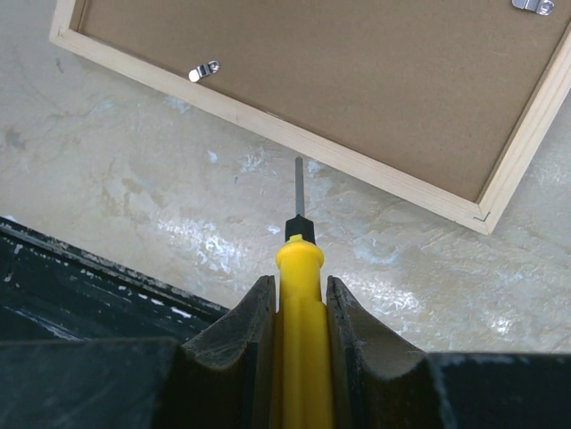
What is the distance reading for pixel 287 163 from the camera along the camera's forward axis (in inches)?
10.75

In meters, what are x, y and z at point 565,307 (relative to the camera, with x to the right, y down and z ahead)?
(0.177, 0.058, 0.232)

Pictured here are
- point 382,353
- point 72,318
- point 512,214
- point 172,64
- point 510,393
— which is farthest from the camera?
point 72,318

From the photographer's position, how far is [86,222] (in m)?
0.329

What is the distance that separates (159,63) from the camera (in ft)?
0.935

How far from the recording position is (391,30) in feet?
0.764

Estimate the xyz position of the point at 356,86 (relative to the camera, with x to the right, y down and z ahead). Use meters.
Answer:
(0.045, -0.081, 0.243)

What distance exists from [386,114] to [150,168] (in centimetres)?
18.2

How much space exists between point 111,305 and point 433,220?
10.58 inches

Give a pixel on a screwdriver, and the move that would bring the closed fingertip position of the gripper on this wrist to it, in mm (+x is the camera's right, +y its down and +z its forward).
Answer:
(298, 255), offset (-2, -14, -9)

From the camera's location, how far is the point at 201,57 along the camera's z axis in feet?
0.893

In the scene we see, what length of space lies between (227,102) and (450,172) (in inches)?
6.02

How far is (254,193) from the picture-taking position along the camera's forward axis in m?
0.283

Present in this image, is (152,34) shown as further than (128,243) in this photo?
No

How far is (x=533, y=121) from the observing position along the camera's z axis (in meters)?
0.215

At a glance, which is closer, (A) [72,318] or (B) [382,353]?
(B) [382,353]

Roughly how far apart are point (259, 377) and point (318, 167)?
19.6cm

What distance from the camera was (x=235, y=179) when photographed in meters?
0.286
